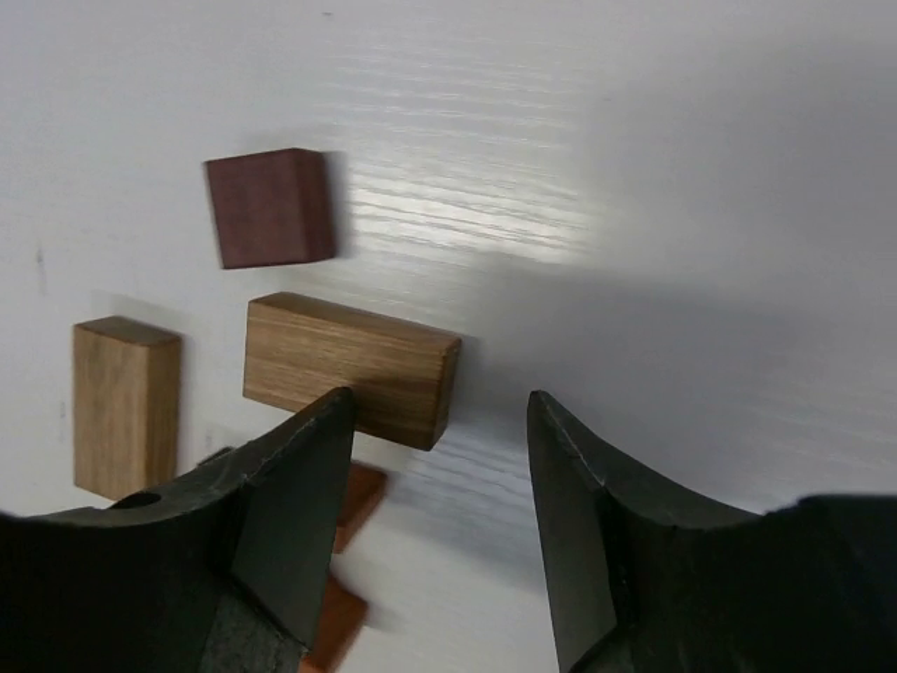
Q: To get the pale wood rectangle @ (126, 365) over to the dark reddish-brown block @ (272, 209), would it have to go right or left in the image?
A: right
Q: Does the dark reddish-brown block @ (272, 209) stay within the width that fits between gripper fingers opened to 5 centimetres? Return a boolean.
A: true
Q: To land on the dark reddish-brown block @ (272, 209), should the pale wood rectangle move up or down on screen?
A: up
